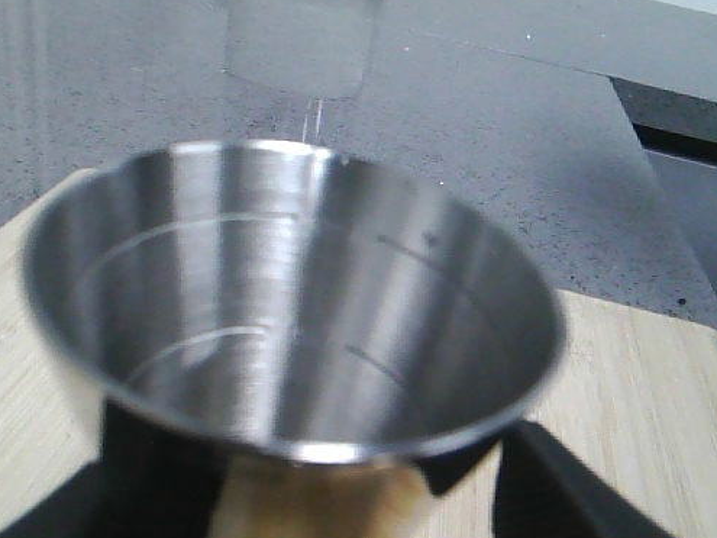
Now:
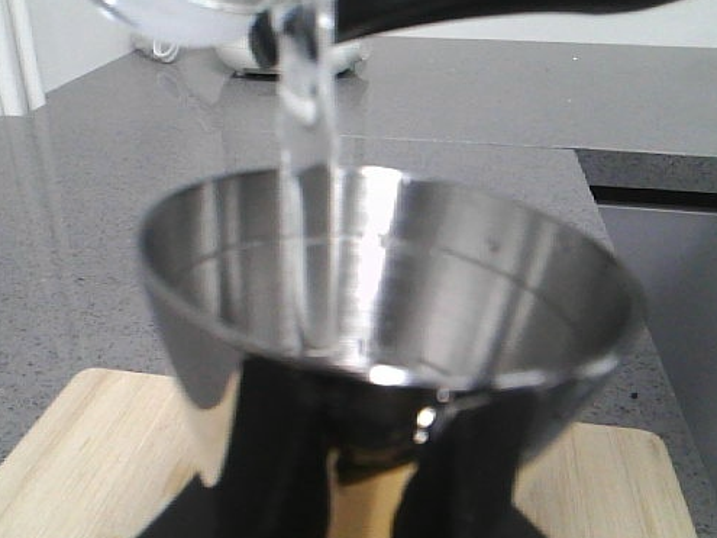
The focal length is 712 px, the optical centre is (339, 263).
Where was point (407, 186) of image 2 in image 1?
moved
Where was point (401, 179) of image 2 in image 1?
moved
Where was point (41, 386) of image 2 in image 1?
[29, 184]
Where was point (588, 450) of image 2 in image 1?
[648, 335]
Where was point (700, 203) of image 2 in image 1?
out of view
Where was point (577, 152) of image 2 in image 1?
[612, 81]
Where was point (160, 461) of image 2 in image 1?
hidden
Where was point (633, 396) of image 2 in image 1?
[681, 302]
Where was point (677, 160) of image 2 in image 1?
[710, 106]
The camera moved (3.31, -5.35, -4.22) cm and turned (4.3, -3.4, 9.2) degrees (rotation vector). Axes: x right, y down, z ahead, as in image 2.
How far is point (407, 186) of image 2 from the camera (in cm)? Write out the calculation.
Match in image 1: it moved, so can't triangulate
Depth by eye ≈ 16.2 cm
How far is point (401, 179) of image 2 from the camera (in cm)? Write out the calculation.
Match in image 1: it moved, so can't triangulate
Depth by eye ≈ 16.1 cm
